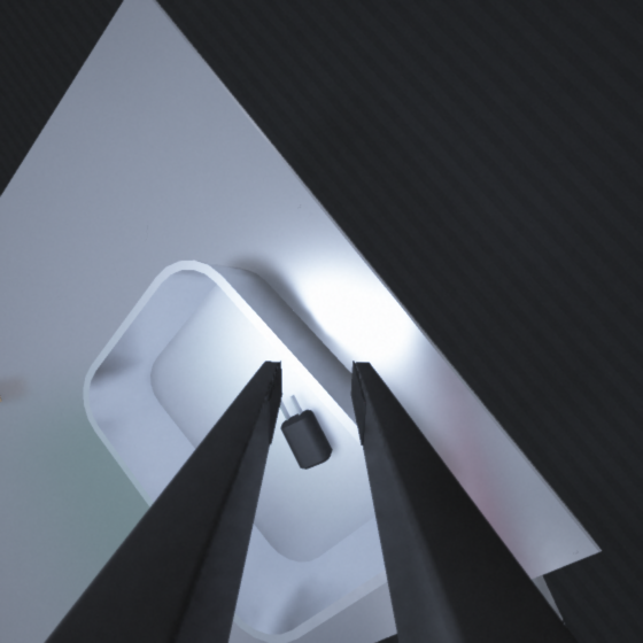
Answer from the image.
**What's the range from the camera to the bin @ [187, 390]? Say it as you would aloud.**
thirty centimetres

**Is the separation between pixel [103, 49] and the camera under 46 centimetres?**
yes

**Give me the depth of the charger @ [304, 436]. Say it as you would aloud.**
twenty-four centimetres

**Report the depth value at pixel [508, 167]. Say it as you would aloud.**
one hundred one centimetres

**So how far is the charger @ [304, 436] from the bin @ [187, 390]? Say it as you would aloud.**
thirteen centimetres

